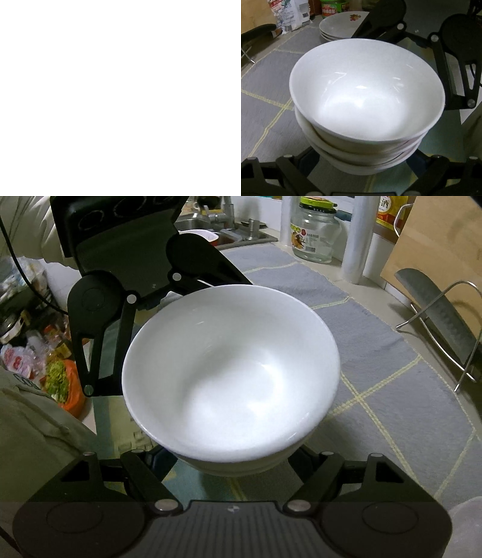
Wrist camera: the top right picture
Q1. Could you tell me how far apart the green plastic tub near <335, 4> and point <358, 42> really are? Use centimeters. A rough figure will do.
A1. I get 42 cm.

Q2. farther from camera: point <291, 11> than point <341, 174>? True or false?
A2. True.

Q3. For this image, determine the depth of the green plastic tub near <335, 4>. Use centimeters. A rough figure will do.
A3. I'd estimate 47 cm.

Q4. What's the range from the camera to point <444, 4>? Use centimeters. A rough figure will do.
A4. Roughly 12 cm.

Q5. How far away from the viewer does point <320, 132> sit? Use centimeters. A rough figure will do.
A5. It's 8 cm away.

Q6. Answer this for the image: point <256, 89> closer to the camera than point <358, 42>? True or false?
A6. False.

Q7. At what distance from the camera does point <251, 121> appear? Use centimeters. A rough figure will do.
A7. It's 21 cm away.

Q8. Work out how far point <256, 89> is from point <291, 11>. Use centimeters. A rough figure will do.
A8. That's roughly 29 cm.

